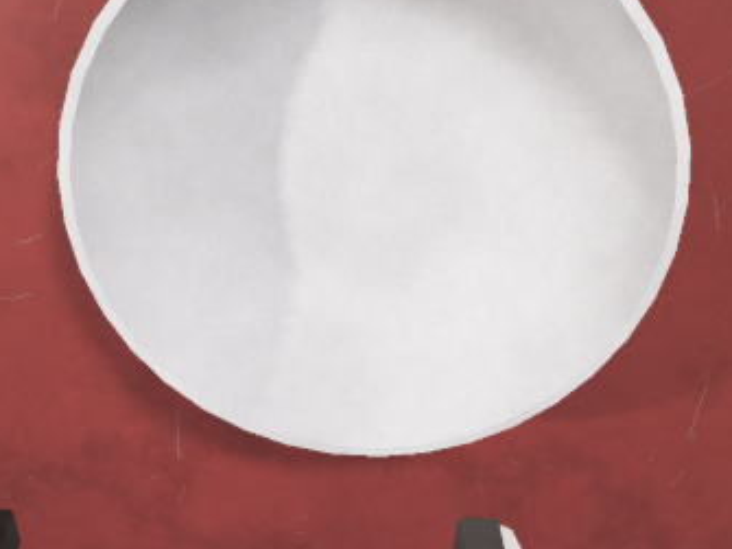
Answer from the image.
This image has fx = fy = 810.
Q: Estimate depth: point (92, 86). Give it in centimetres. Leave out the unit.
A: 19.8
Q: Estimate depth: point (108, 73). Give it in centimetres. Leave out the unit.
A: 20.1
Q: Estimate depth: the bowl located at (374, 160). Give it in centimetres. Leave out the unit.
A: 24.1
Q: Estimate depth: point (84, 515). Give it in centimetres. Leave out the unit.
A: 31.8
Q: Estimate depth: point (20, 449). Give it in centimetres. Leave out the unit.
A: 30.3
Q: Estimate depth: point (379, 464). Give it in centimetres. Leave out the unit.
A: 30.1
